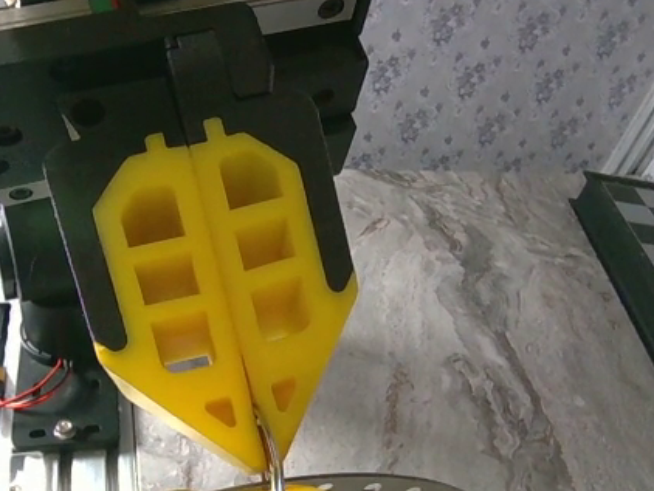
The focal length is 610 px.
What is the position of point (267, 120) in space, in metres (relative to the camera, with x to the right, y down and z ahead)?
(-0.012, -0.024, 0.118)

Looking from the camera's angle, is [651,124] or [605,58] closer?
[605,58]

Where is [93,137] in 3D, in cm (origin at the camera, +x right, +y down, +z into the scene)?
(-4.4, -2.0, 11.1)

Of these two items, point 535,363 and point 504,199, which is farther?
point 504,199

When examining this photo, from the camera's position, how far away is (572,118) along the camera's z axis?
87.4cm

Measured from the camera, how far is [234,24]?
0.400 feet

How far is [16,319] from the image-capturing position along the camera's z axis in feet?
1.51

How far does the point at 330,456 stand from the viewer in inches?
16.63

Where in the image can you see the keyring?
(278, 482)

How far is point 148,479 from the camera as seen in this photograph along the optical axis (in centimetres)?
37.8

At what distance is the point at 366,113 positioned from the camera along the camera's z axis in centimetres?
77.2

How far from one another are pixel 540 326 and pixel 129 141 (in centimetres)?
53.7

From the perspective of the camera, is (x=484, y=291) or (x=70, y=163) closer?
(x=70, y=163)

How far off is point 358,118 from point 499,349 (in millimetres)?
356

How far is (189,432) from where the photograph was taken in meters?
0.11

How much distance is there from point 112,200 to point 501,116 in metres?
0.79

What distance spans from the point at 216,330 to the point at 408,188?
2.107 feet

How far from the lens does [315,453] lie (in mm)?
422
